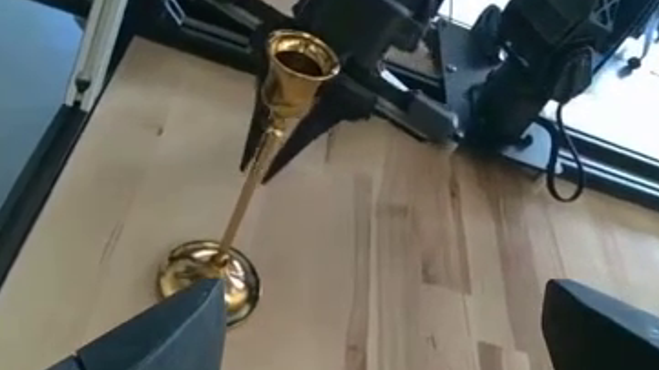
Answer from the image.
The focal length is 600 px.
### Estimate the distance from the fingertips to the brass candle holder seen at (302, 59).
178 mm.

